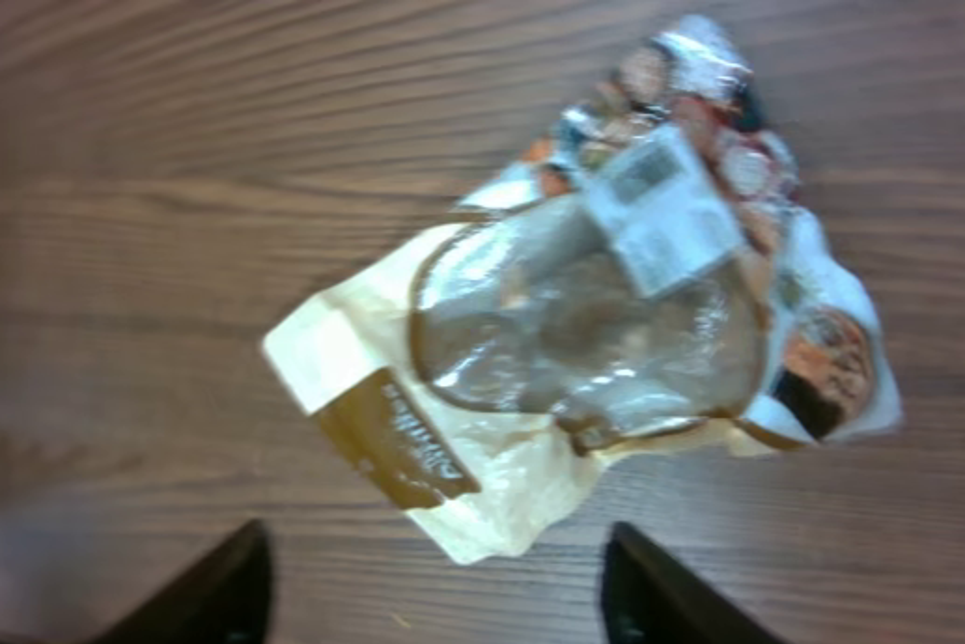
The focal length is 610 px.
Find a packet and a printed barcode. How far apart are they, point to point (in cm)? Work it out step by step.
Packet: at (637, 254), depth ≈ 21.7 cm
Printed barcode: at (654, 167), depth ≈ 21.1 cm
Offset across the image ≈ 3.0 cm
Depth offset = 21.7 - 21.1 = 0.6 cm
Total distance = √(offset across the image² + depth offset²) = √(3.0² + 0.6²) = 3.1 cm
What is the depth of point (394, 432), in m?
0.265
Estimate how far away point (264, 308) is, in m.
0.305
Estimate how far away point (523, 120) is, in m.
0.239
